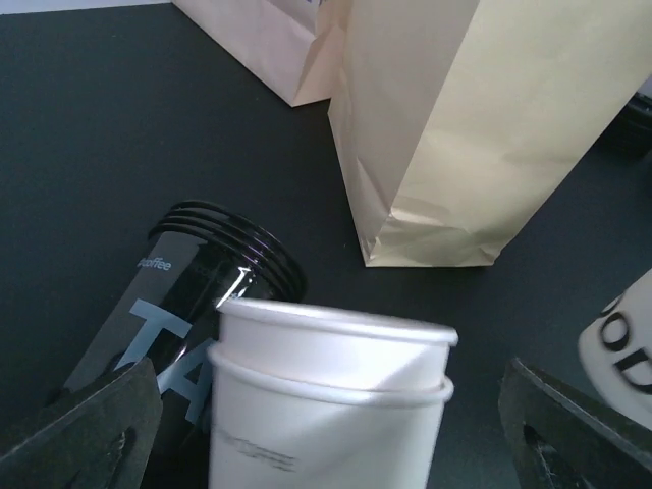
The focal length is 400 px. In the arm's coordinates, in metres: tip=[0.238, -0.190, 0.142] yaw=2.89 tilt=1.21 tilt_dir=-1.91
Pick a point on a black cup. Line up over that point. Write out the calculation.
Black cup: pixel (194, 295)
Where the gripper would land: (309, 425)
Offset right in the image ≈ -0.047 m
Offset up in the image ≈ 0.060 m
Image right, in the arm's axes = (cos(yaw), sin(yaw)) = (cos(2.89), sin(2.89)) = (-0.969, 0.249)
Image up, in the arm's axes = (-sin(yaw), cos(yaw)) = (-0.249, -0.969)
Move = offset right × image right + offset up × image up = -0.047 × (-0.969, 0.249) + 0.060 × (-0.249, -0.969) = (0.031, -0.070) m
Goal = tip + move = (0.238, -0.190) + (0.031, -0.070) = (0.269, -0.260) m
Length of the move = √(0.031² + (-0.070)²) = 0.077 m
Lined up already (within 0.02 m)? 0.077 ≥ 0.02, so no
